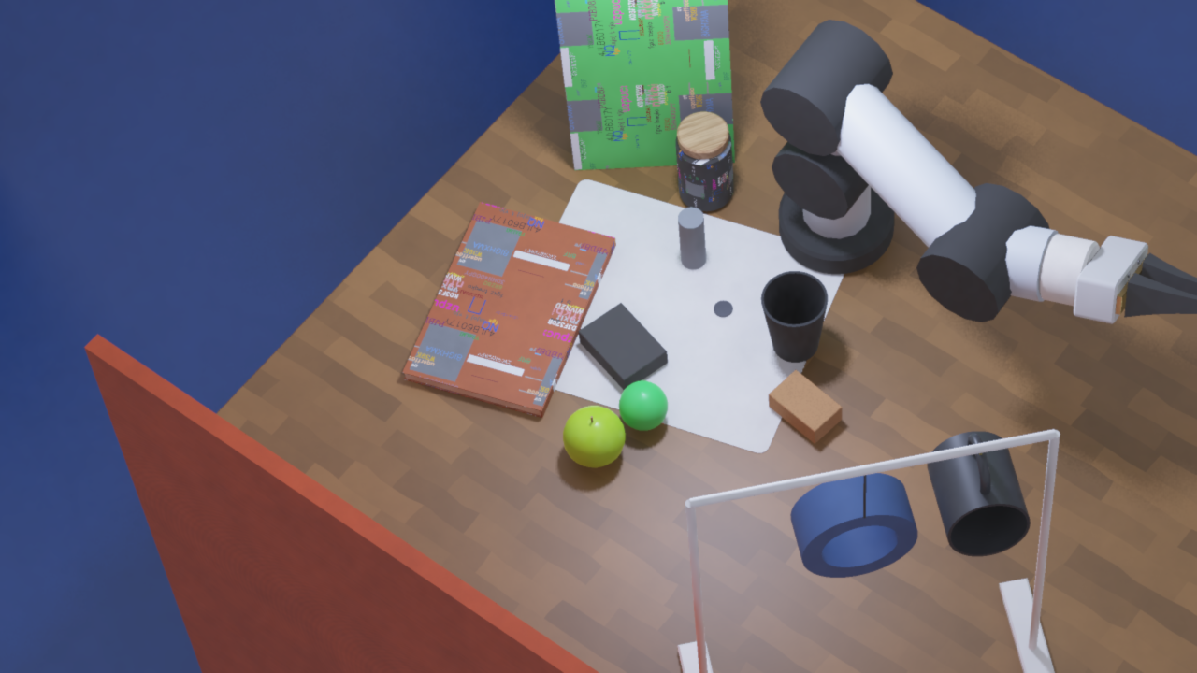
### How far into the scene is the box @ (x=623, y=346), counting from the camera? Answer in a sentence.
Its depth is about 3.63 m.

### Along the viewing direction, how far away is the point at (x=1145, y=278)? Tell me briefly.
3.36 m, roughly.

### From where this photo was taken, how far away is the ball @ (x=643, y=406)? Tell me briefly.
3.55 m.

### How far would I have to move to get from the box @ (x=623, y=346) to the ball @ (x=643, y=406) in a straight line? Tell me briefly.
~0.10 m

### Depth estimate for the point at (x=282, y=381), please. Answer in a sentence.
That's 3.66 m.

